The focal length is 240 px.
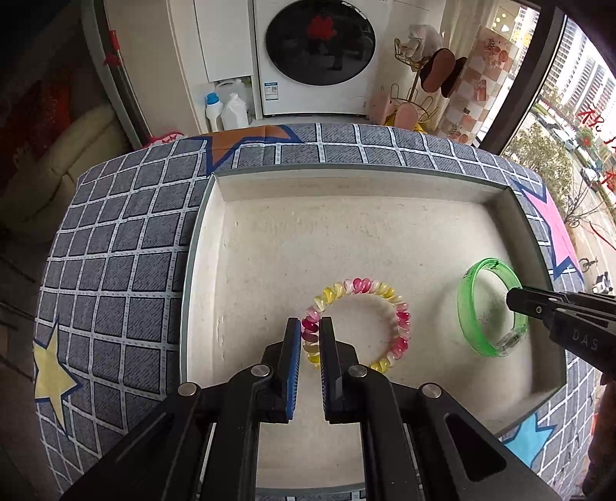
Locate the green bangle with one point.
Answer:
(467, 308)

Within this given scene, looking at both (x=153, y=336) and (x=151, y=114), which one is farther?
(x=151, y=114)

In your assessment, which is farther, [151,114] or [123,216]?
[151,114]

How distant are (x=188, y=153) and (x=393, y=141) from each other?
232mm

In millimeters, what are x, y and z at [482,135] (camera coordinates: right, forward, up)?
(847, 816, 631)

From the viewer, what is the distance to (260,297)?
0.513 feet

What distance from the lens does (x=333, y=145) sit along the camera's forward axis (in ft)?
0.737

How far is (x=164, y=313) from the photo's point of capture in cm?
15.1

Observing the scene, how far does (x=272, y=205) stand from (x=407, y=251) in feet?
0.375

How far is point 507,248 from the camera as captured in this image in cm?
18.1

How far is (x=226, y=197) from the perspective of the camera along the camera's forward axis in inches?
7.17

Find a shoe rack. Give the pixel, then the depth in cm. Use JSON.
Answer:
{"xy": [412, 94], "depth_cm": 91.6}

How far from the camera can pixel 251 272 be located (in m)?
0.164

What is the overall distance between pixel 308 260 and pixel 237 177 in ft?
0.274

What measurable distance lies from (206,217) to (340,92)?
120.8 centimetres

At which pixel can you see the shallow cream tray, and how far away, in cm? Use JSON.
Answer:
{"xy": [346, 185], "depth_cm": 18.5}

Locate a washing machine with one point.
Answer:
(315, 50)

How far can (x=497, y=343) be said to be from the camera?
0.454 feet

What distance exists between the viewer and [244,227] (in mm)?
180

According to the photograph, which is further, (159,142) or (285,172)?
(159,142)

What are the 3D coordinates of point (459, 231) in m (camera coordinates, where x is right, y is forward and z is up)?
(0.136, 0.185, 0.029)
